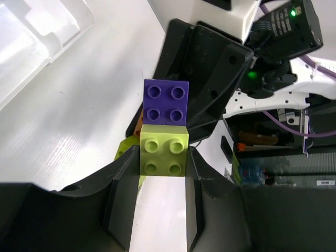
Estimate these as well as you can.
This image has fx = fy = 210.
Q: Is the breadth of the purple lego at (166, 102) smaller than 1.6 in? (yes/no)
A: Yes.
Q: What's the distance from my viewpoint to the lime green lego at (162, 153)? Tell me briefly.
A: Roughly 5.3 in from the viewpoint.
